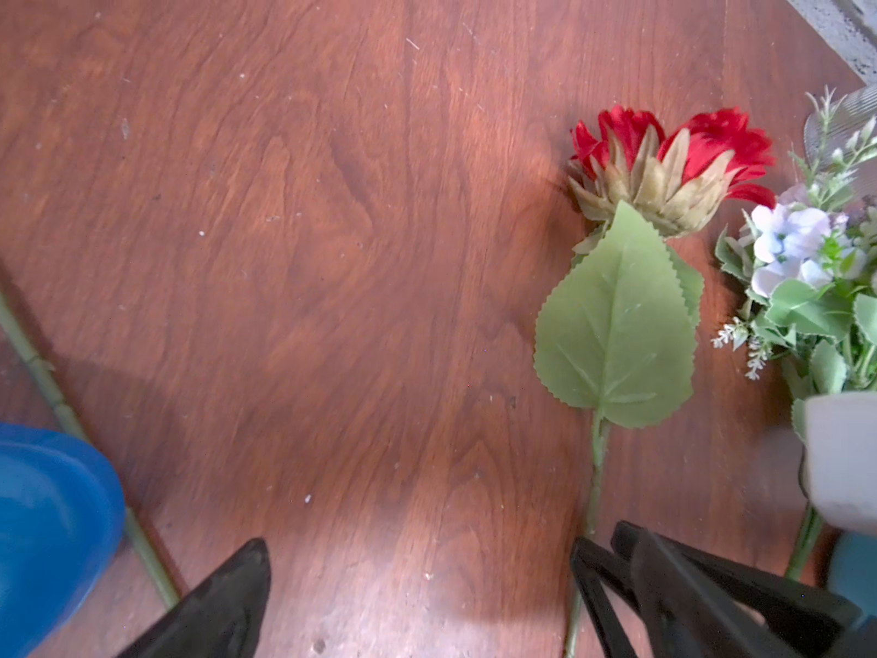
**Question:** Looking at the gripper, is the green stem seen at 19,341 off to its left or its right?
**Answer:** left

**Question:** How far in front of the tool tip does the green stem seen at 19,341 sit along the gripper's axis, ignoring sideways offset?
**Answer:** approx. 4.1 cm

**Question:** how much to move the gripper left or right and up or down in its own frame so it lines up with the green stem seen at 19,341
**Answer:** 13.1 cm to the left, then 3.8 cm up

